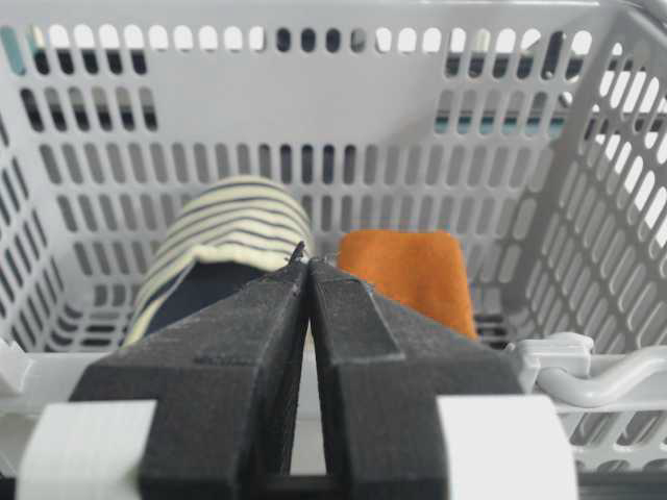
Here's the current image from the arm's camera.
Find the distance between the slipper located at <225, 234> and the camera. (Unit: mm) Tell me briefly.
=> From the viewpoint of this photo, the slipper located at <225, 234> is 413 millimeters away.
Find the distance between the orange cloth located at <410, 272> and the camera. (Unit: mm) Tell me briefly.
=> From the viewpoint of this photo, the orange cloth located at <410, 272> is 422 millimeters away.
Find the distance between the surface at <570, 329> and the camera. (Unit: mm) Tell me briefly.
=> From the viewpoint of this photo, the surface at <570, 329> is 462 millimeters away.
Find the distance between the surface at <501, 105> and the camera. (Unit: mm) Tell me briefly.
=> From the viewpoint of this photo, the surface at <501, 105> is 470 millimeters away.
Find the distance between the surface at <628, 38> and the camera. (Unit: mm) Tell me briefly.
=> From the viewpoint of this photo, the surface at <628, 38> is 406 millimeters away.
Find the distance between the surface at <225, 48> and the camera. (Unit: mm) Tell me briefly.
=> From the viewpoint of this photo, the surface at <225, 48> is 433 millimeters away.
